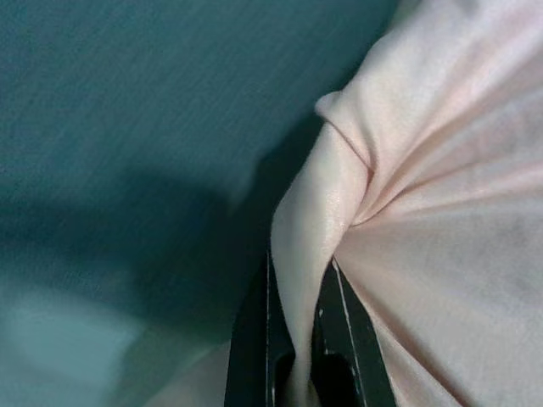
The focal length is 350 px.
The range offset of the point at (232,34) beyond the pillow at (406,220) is 23 millimetres.
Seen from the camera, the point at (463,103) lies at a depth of 95 millimetres.
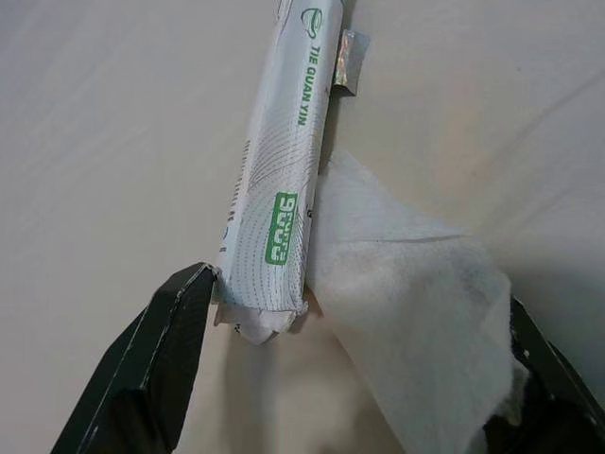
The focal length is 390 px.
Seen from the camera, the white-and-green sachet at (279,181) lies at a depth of 117 millimetres.
